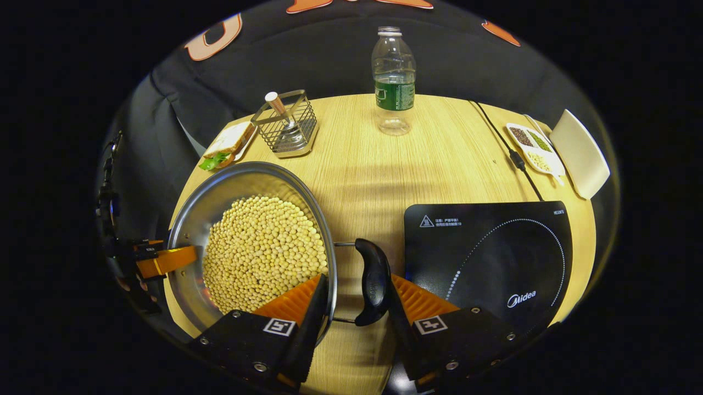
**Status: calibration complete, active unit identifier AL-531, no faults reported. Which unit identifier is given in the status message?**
The active unit identifier is AL-531.

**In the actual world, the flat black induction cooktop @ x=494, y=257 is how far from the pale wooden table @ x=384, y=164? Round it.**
Taking depth into account, the flat black induction cooktop @ x=494, y=257 and the pale wooden table @ x=384, y=164 are 20 cm apart.

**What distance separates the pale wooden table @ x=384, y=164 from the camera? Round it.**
The z-distance from the camera to the pale wooden table @ x=384, y=164 is 25 cm.

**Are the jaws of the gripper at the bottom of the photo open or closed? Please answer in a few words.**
Open, with the jaws apart

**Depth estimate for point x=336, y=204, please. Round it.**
Relative to the camera, point x=336, y=204 sits at a depth of 23 cm.

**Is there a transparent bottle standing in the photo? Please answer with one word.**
Yes

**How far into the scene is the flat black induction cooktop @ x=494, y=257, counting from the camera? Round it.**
The flat black induction cooktop @ x=494, y=257 lies at roughly 12 cm from the camera.

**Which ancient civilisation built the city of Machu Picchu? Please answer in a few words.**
The Inca civilisation

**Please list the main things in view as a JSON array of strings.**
["metal pan with a black handle", "pale yellow beans", "black induction cooktop", "clear bottle with a green label", "black wire basket", "sandwich", "white divided tray", "black cable", "wooden table", "gripper"]

